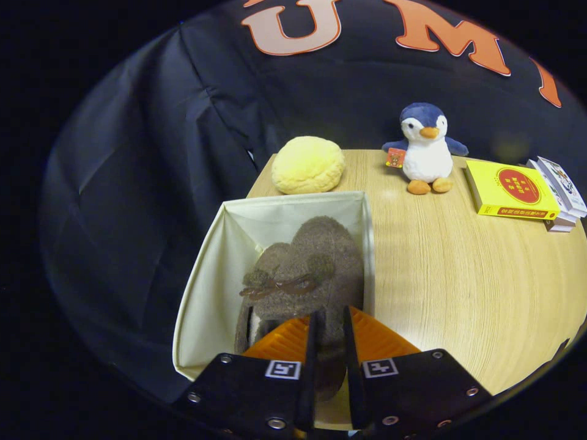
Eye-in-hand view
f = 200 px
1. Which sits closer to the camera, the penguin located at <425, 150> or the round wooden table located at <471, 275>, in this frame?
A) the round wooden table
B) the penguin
A)
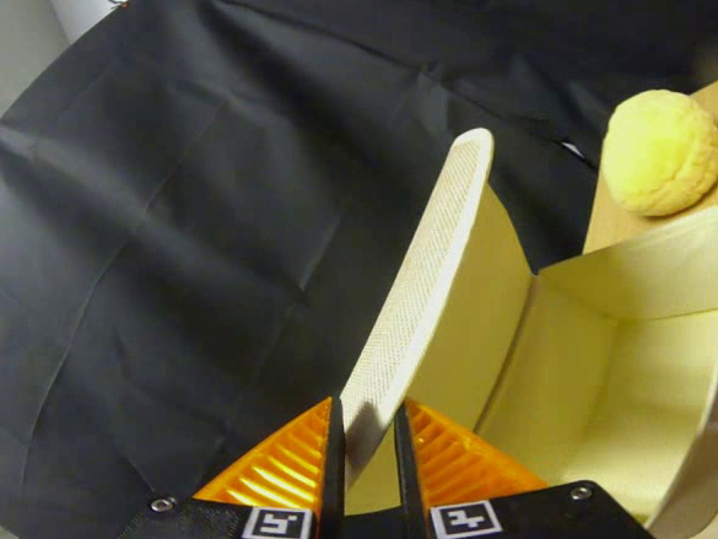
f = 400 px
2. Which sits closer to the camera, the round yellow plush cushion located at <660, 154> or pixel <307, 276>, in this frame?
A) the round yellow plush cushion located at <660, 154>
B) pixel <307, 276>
A)
